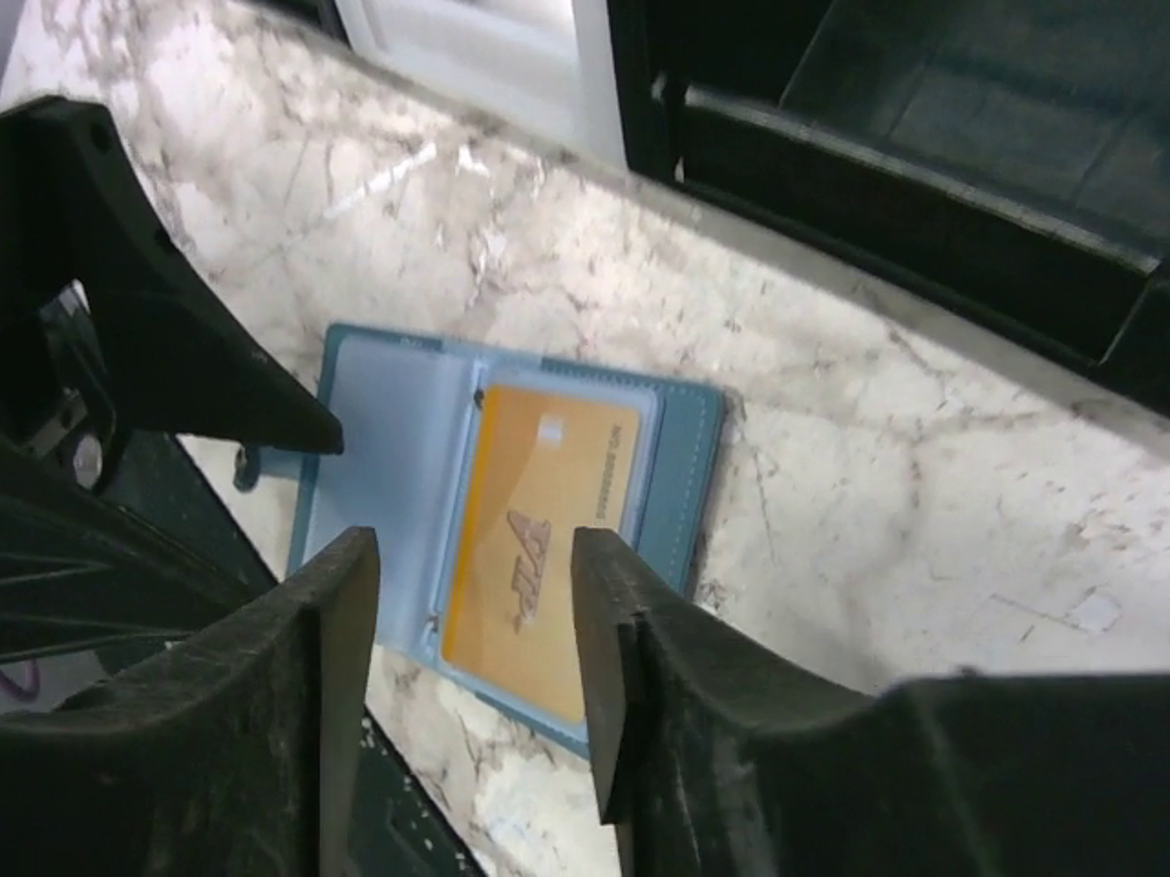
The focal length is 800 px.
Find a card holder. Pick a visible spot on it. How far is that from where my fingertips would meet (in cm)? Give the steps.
Where the fingertips would meet: pixel (477, 541), depth ≈ 14.9 cm
Card holder: pixel (408, 384), depth ≈ 26.2 cm
Forward = object depth - fingertip depth = 26.2 - 14.9 = 11.3 cm
Right of the fingertips ≈ -2.8 cm
Down from the fingertips ≈ -3.8 cm
Distance = sqrt(forward^2 + right^2 + down^2) = sqrt(11.3^2 + (-2.8)^2 + (-3.8)^2) = 12.2 cm
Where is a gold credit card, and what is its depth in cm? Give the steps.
Pixel: (554, 439)
Opposite edges: (511, 691), (563, 396)
Apparent span = sqrt((563 - 511)^2 + (691 - 396)^2) = 300 px
Physical span ≈ 8.5 cm
Depth = focal length * physical span / apparent span = 800 * 8.5 / 300 = 22.7 cm
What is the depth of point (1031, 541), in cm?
15.5
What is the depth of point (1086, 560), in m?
0.150
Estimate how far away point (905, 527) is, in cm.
17.0
